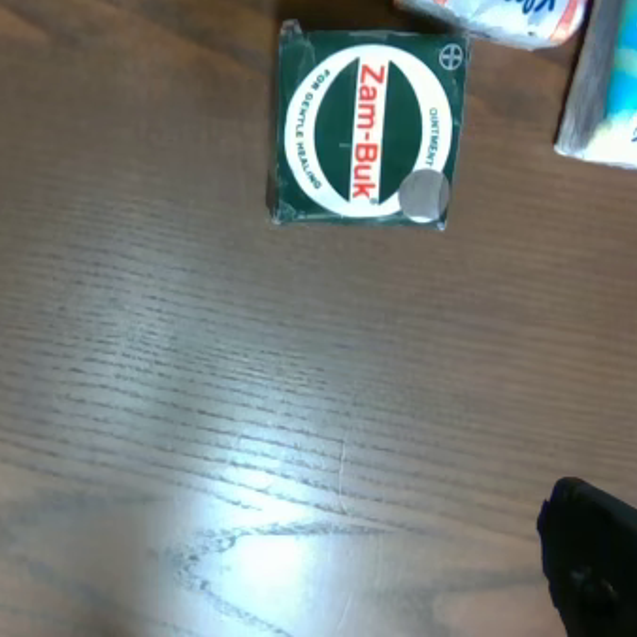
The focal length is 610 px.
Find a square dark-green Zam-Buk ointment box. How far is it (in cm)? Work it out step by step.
Location: (370, 112)
Edges: (359, 222), (375, 32)
Size in pixels = √((375 - 359)² + (222 - 32)²) = 191 px
True size ≈ 6.0 cm
Depth = focal length × true size / size in pixels = 610 × 6.0 / 191 = 19.2 cm
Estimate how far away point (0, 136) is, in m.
0.229
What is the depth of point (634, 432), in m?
0.255
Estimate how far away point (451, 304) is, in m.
0.242
